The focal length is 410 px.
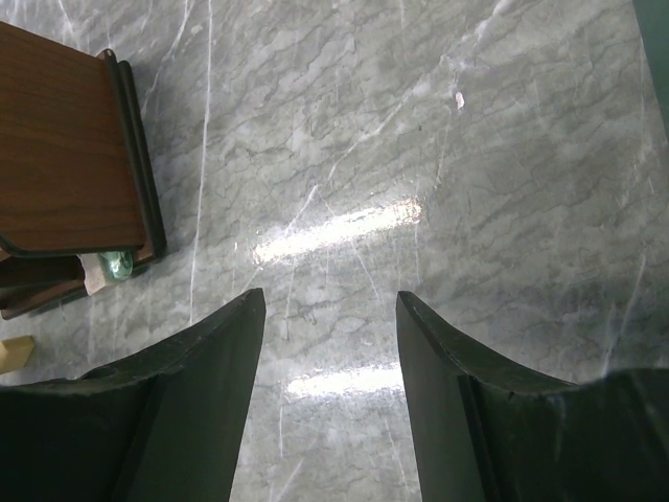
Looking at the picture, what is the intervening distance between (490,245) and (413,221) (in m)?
0.038

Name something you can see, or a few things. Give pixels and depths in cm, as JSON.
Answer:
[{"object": "organiser", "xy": [63, 157], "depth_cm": 22.9}, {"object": "tan eraser", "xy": [16, 354], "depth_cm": 35.1}]

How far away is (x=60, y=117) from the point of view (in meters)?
0.231

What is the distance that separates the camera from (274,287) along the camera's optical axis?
23.8 cm

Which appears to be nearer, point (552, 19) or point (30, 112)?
point (552, 19)

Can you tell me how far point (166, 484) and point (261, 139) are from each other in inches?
7.72

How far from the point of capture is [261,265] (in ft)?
0.792

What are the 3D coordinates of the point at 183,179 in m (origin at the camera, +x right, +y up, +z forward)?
(-0.103, 0.045, 0.266)

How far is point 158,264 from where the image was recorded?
0.921 feet

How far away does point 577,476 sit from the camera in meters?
0.039

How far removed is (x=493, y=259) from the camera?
18.4cm

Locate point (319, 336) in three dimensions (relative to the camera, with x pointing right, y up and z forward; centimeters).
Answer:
(-1.3, -4.8, 22.6)

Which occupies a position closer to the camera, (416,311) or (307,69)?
(416,311)

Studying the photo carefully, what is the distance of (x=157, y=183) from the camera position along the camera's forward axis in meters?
0.278

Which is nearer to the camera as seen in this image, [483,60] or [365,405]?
[483,60]

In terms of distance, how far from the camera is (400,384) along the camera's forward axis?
20.6 centimetres

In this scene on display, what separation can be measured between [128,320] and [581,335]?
0.287m

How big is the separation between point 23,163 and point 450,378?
9.48 inches
